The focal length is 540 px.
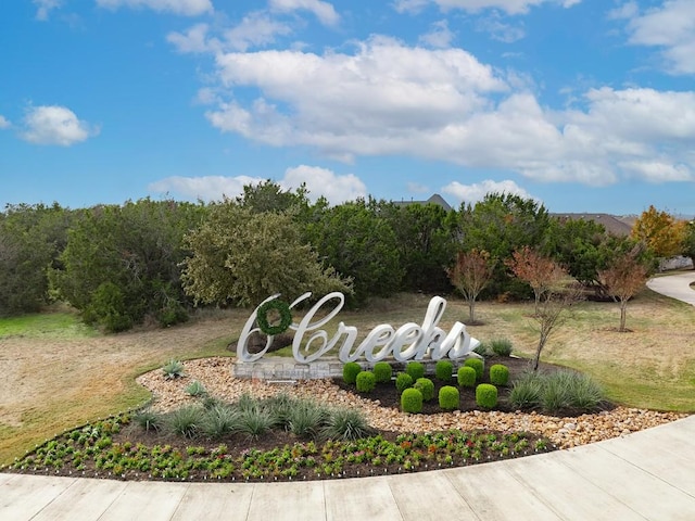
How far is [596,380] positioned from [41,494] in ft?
35.1

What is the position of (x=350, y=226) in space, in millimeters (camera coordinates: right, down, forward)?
(112, -1416, 22234)

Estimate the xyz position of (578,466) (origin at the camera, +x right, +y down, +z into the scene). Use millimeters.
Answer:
(3201, 2855, 7453)

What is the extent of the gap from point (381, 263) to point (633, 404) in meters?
13.0

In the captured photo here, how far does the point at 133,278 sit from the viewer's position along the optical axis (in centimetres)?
1967

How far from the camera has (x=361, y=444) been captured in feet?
26.3

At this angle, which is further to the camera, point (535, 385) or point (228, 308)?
point (228, 308)

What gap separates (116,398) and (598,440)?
8.91 meters

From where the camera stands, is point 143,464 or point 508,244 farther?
point 508,244

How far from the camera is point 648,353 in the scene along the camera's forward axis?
1509cm

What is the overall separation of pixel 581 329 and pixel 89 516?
54.3 feet

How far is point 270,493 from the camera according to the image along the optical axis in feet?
22.0

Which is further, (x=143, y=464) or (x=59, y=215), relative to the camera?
(x=59, y=215)

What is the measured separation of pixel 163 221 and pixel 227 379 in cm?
1066

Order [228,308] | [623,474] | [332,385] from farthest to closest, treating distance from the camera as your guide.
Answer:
[228,308] > [332,385] > [623,474]

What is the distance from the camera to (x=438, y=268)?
26.6 meters

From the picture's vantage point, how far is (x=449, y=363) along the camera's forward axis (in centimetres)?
1205

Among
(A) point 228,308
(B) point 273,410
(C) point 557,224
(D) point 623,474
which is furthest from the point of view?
(C) point 557,224

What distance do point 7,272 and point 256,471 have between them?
2111 cm

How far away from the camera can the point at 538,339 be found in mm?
17016

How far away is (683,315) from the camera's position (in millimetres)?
21609

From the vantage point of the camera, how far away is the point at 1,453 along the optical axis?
8.27m

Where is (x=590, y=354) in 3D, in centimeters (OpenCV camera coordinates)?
(681, 263, 1507)
